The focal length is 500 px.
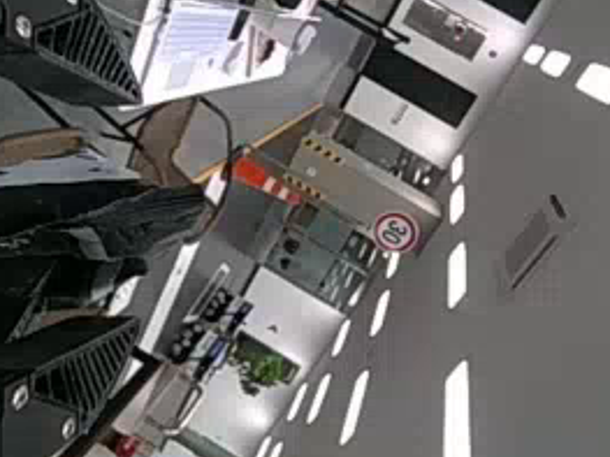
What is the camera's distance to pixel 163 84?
1.18m

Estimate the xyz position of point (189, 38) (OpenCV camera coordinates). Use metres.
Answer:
(-0.271, -0.448, 1.166)

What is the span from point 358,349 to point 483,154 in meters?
3.70

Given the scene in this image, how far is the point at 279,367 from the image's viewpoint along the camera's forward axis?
32.072 feet

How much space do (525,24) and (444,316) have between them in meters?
6.60

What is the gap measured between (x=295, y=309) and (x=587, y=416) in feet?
29.71

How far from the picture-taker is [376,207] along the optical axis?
8241 millimetres

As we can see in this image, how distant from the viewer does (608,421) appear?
223.3 centimetres

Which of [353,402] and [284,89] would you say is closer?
[284,89]

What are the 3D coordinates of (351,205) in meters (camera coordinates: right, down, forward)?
(0.774, -0.388, 8.317)

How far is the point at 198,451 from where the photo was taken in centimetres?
880.1

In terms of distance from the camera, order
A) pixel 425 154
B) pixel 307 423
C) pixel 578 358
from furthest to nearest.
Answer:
pixel 425 154, pixel 307 423, pixel 578 358

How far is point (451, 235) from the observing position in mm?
6916

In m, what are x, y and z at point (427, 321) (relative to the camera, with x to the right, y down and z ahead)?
(1.406, 1.058, 5.745)

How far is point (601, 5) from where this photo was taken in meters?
6.13

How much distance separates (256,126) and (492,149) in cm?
386.9

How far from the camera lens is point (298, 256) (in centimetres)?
1160.5

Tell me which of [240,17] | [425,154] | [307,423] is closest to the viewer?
[240,17]

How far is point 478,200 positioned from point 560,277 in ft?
10.85

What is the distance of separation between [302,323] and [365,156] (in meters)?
3.88

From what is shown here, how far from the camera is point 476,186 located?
23.250 feet

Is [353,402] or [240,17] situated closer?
[240,17]

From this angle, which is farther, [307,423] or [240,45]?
[307,423]
